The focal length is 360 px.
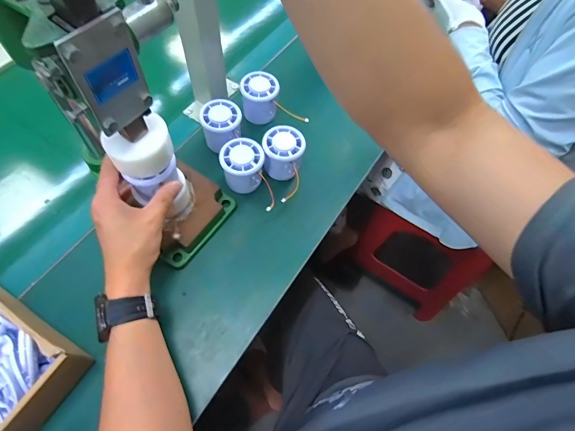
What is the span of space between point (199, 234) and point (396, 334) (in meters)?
0.943

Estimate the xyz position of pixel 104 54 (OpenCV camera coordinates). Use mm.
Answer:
(-131, -115, 254)

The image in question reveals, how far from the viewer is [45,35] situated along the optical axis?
22.9 centimetres

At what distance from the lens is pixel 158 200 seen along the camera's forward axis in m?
0.376

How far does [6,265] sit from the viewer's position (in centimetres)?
43.8

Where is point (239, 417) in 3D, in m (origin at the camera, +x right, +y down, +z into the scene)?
(-0.118, 0.499, 0.877)

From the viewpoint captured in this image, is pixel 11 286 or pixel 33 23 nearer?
pixel 33 23

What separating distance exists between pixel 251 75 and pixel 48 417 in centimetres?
48.2

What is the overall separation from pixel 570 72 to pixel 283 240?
37.5cm

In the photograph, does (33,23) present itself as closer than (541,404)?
No

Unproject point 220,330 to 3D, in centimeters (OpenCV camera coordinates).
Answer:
(-7.9, 13.5, 41.9)

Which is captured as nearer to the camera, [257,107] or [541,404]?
[541,404]

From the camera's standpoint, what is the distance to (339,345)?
59.3cm

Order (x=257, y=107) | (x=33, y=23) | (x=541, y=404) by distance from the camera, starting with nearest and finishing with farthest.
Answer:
(x=541, y=404) < (x=33, y=23) < (x=257, y=107)

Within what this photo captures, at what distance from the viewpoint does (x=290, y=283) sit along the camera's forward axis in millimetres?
449

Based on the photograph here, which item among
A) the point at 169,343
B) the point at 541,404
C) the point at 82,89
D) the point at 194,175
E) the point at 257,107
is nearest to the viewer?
the point at 541,404

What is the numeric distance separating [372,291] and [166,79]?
87.3cm

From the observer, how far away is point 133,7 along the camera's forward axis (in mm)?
294

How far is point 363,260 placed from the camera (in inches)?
42.81

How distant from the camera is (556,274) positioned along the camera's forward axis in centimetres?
21.2

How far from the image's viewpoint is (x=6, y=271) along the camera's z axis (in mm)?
432

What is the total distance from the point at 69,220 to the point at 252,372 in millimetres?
663

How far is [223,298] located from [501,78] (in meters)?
0.514
